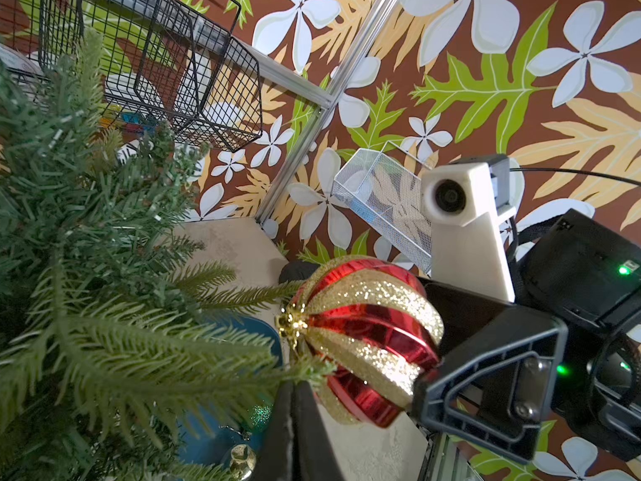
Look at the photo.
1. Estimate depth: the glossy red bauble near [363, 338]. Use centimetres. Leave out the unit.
11.4
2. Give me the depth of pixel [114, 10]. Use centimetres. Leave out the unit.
32.0
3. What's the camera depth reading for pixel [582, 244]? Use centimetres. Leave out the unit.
20.4
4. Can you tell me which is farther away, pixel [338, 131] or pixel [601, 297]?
pixel [338, 131]
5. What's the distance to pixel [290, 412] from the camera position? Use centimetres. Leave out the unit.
7.7
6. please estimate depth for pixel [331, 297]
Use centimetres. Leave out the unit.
12.1
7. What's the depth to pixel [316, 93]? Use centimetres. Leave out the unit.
67.6
